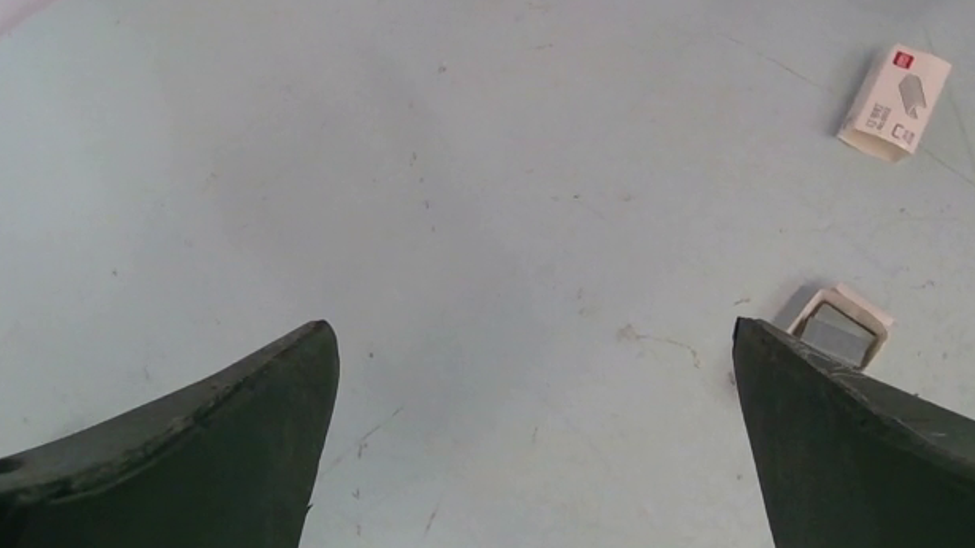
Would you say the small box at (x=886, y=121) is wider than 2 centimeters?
yes
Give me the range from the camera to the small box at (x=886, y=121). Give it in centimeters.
roughly 32.3 centimeters
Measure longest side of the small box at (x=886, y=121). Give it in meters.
roughly 0.055 meters
